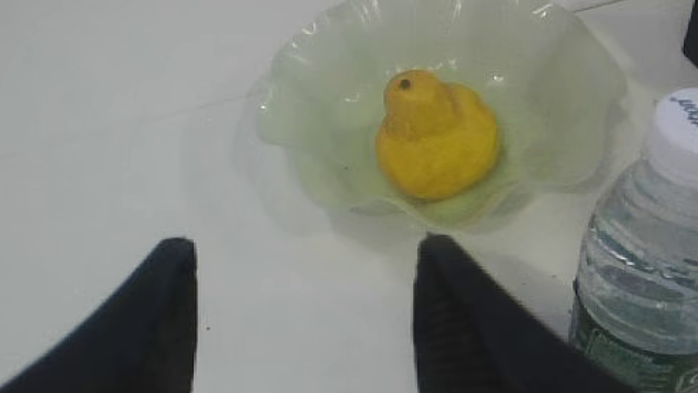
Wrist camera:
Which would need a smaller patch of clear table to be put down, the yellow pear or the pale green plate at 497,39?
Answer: the yellow pear
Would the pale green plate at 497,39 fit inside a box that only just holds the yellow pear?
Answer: no
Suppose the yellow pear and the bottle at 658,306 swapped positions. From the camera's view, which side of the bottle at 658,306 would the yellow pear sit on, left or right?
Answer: right
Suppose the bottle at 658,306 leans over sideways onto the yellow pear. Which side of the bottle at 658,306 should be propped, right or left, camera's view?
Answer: left
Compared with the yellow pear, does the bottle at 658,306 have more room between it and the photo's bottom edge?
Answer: no
